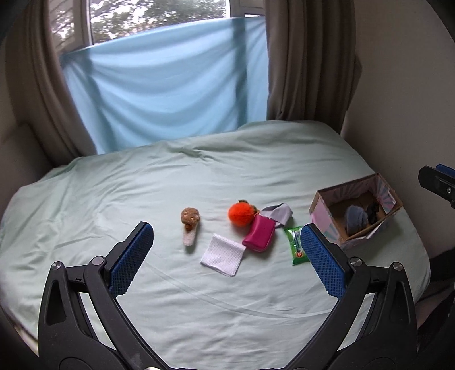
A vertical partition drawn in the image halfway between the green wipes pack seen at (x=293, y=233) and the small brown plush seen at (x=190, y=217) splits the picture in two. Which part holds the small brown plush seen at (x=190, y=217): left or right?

left

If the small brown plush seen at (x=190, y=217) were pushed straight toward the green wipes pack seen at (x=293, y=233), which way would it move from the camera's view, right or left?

right

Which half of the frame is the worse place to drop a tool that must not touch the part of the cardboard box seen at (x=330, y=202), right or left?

right

